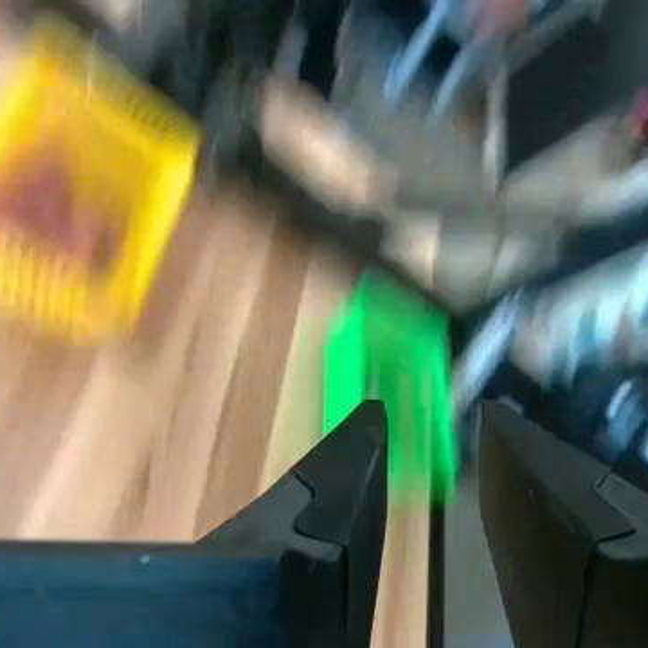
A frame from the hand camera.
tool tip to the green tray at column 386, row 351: 16.7in
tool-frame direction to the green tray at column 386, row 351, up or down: down
